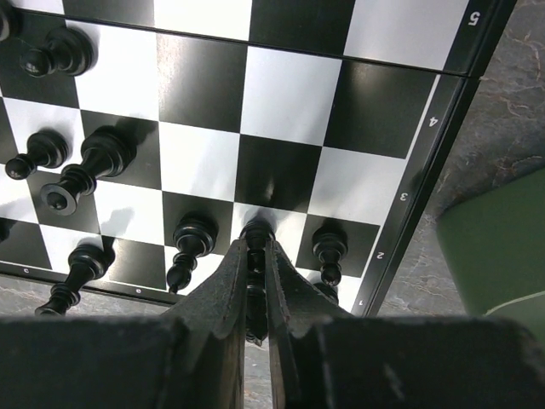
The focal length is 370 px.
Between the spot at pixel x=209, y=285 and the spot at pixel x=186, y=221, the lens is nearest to the spot at pixel x=209, y=285.
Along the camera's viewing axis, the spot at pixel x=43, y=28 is 12.4 centimeters out.
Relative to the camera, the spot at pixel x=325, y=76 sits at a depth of 12.5 centimeters.
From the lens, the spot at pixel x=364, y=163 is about 14.2 centimeters away.
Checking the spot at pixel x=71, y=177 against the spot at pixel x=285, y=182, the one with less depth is the spot at pixel x=71, y=177.
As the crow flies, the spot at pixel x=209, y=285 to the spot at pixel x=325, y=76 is 7.9 centimeters.
